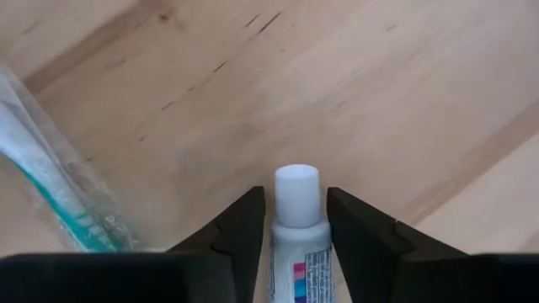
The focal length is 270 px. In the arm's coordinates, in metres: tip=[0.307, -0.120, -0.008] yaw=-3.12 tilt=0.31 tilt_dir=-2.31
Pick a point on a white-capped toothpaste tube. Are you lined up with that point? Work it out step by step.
White-capped toothpaste tube: pixel (301, 284)
Spot straight below the gripper: (296, 201)
Error right in the image: about -0.004 m
Error up in the image: about -0.022 m
Image right, in the arm's axes = (cos(yaw), sin(yaw)) = (cos(-3.12), sin(-3.12)) = (-1.000, -0.022)
Image up, in the arm's axes = (-sin(yaw), cos(yaw)) = (0.022, -1.000)
Move = error right * image right + error up * image up = -0.004 * (-1.000, -0.022) + (-0.022) * (0.022, -1.000) = (0.004, 0.022) m
Goal = tip + move = (0.307, -0.120) + (0.004, 0.022) = (0.311, -0.098) m
Distance to move = sqrt(0.004^2 + 0.022^2) = 0.022 m
Lined up (within 0.02 m)? 0.022 >= 0.02, so no
